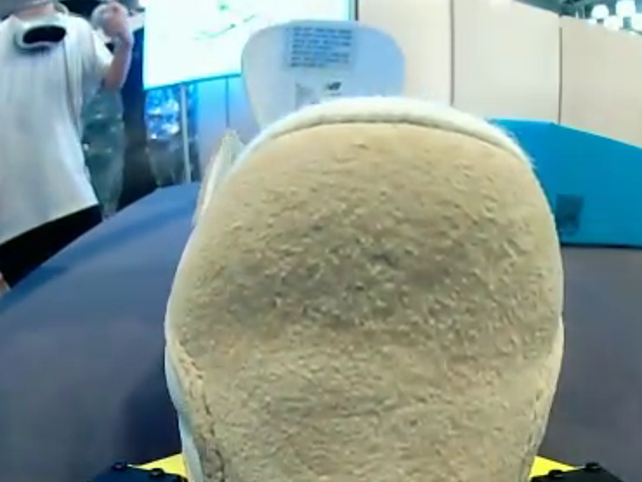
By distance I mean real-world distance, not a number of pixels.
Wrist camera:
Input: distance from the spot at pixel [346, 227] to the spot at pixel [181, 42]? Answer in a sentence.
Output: The spot at pixel [181, 42] lies at a distance from the spot at pixel [346, 227] of about 200.9 cm.
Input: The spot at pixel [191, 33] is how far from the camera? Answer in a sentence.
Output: The photo places the spot at pixel [191, 33] at a depth of 159.3 cm.
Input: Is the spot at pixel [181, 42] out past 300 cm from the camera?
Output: Nope
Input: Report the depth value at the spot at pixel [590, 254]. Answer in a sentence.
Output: The range from the camera to the spot at pixel [590, 254] is 33.4 cm.
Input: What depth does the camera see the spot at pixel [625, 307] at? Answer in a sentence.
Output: Seen from the camera, the spot at pixel [625, 307] lies at a depth of 22.0 cm.
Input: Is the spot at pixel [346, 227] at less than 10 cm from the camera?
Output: Yep
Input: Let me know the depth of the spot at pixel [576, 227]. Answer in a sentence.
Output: The spot at pixel [576, 227] appears at a camera distance of 35.7 cm.
